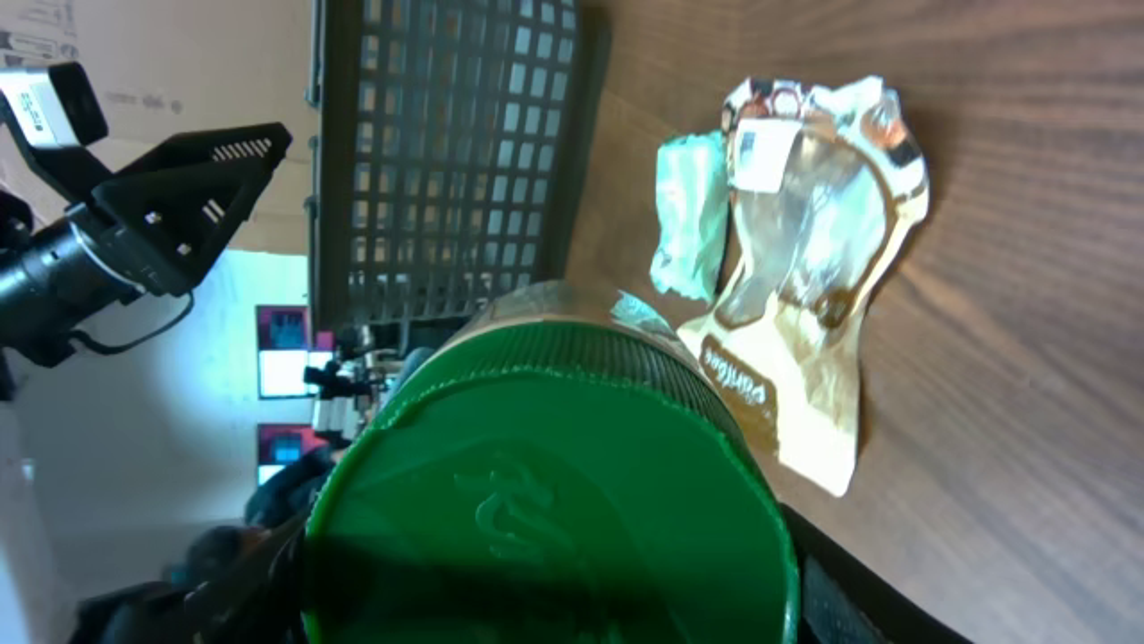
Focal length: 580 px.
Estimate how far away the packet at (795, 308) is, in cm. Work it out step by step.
Physical span ≈ 20.9 cm
Edges: (767, 451), (839, 88)
Span in pixels = √((839 - 767)² + (451 - 88)²) = 370 px
Depth = focal length · physical span / span in pixels = 580 · 20.9 / 370 = 32.8 cm
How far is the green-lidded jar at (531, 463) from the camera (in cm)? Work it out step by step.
Physical span ≈ 5.0 cm
Edges: (342, 463), (753, 463)
Span in pixels = 753 - 342 = 411 px
Depth = focal length · physical span / span in pixels = 580 · 5.0 / 411 = 7.1 cm
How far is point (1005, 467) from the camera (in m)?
0.246
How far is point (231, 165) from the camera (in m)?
0.329
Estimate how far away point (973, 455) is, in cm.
25.8
